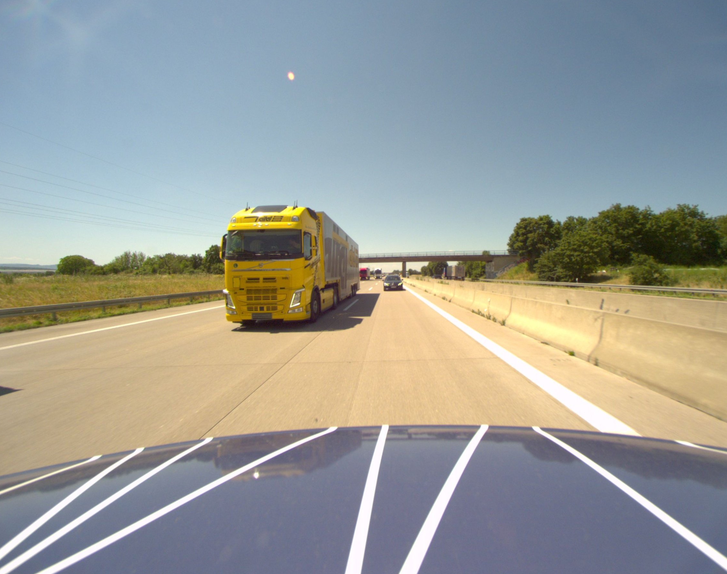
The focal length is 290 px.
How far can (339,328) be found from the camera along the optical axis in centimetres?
925

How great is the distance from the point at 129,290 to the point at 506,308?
76.1ft

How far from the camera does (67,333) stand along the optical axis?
10.7 meters

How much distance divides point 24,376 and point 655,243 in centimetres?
7686

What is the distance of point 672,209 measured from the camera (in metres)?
50.5

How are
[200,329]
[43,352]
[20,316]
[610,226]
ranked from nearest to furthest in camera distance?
[43,352] < [200,329] < [20,316] < [610,226]

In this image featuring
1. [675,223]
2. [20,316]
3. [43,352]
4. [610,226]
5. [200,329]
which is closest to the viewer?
[43,352]

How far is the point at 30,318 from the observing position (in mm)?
11728

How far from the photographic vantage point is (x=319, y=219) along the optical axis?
37.4 feet

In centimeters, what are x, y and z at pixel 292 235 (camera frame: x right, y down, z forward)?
(-208, -155, 894)

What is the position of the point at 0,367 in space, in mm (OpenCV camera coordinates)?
(-7473, 1647, 6735)

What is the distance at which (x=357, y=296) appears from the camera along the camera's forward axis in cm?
2220

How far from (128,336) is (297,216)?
6381 mm

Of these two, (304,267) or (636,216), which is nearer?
(304,267)

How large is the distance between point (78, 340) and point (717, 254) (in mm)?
83322

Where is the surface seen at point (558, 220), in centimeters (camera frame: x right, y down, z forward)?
(4774, -1615, 6758)

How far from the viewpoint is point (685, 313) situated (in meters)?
5.11

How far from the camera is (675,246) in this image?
160 ft

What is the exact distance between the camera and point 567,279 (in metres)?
42.7

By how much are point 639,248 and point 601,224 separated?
7752 millimetres

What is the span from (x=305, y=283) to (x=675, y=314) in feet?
28.5

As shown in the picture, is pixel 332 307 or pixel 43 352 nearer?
pixel 43 352

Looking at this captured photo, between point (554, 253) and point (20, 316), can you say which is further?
point (554, 253)
